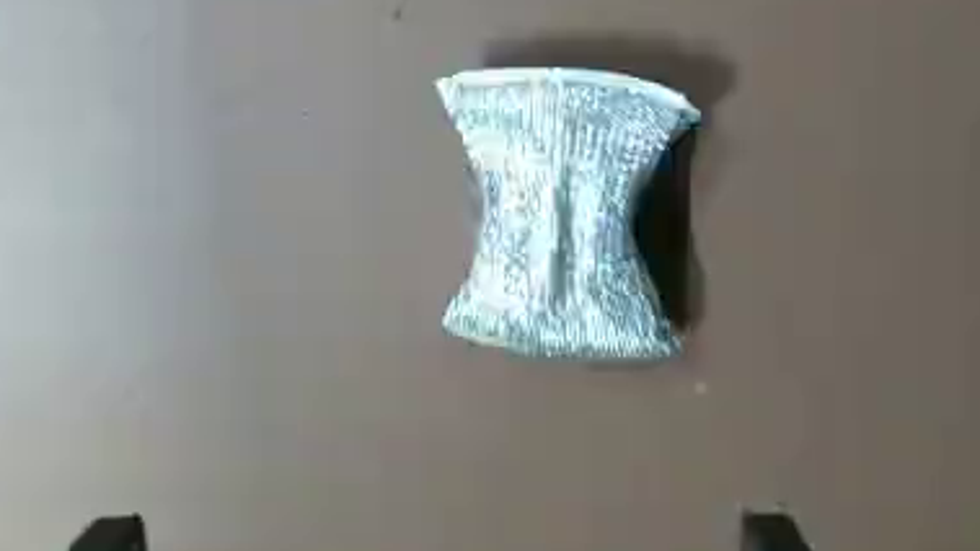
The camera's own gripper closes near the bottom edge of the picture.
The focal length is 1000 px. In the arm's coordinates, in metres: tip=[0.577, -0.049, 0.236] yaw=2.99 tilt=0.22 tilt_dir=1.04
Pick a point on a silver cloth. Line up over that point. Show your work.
Silver cloth: pixel (564, 146)
Where the gripper would land: (535, 139)
Error right in the picture ~ 0.010 m
Error up in the picture ~ -0.002 m
Picture right, in the arm's axes = (cos(yaw), sin(yaw)) = (cos(2.99), sin(2.99)) = (-0.989, 0.151)
Picture up, in the arm's axes = (-sin(yaw), cos(yaw)) = (-0.151, -0.989)
Move = error right * picture right + error up * picture up = 0.010 * (-0.989, 0.151) + (-0.002) * (-0.151, -0.989) = (-0.010, 0.003) m
Goal = tip + move = (0.577, -0.049) + (-0.010, 0.003) = (0.567, -0.046) m
Distance to move = sqrt((-0.010)**2 + 0.003**2) = 0.010 m
Lined up before moving (within 0.02 m)? 0.010 < 0.02, so yes
